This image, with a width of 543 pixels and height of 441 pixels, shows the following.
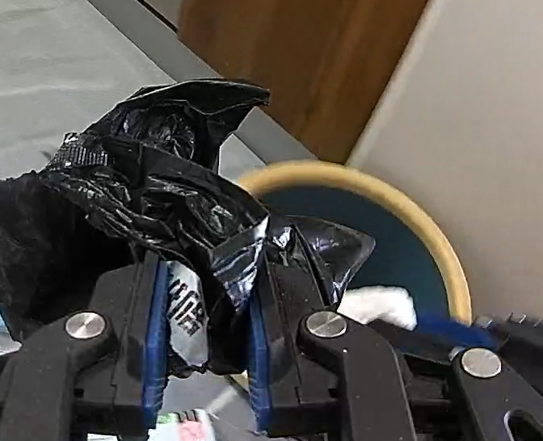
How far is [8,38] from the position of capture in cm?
86.2

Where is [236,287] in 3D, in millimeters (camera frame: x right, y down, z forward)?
(-7, 14, 105)

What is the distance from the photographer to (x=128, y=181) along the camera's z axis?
116mm

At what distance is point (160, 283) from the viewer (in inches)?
3.70

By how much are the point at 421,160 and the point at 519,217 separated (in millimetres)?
121

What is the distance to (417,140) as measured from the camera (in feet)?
1.624

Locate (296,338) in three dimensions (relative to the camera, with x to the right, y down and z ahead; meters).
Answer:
(0.005, 0.021, 0.086)

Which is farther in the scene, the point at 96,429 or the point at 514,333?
the point at 514,333

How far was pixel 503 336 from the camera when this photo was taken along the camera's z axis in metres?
0.218

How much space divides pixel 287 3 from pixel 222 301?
630 millimetres

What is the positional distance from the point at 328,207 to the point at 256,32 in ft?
1.122

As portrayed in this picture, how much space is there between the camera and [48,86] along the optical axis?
0.820 metres

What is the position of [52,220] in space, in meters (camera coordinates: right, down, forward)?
(-0.054, 0.001, 0.116)

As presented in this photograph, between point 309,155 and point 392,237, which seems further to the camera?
point 309,155

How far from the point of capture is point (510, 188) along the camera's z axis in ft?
1.467

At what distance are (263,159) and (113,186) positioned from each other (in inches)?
29.12

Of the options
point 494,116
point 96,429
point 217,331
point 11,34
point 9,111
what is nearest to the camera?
point 96,429

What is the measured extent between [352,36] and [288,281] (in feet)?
1.896

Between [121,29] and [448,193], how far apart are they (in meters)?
0.785

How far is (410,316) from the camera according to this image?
0.779 feet

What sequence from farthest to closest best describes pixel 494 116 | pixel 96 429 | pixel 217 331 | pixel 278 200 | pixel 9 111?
pixel 9 111 → pixel 278 200 → pixel 494 116 → pixel 217 331 → pixel 96 429

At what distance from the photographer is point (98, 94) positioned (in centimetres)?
84.4

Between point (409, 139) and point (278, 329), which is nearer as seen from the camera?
point (278, 329)
